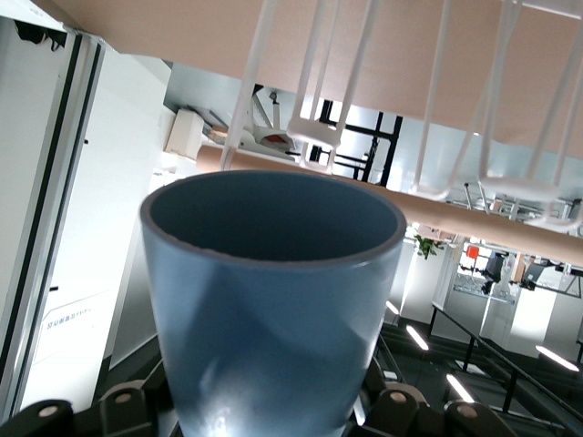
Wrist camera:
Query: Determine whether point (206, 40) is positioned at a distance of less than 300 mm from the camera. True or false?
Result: False
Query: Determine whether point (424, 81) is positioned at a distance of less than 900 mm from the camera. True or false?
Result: True
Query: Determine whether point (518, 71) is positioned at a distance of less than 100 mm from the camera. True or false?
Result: False
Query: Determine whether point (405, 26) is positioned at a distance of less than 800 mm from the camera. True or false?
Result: True
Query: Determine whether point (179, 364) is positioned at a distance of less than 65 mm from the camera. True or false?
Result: False
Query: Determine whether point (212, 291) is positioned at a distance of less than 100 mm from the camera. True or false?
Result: True
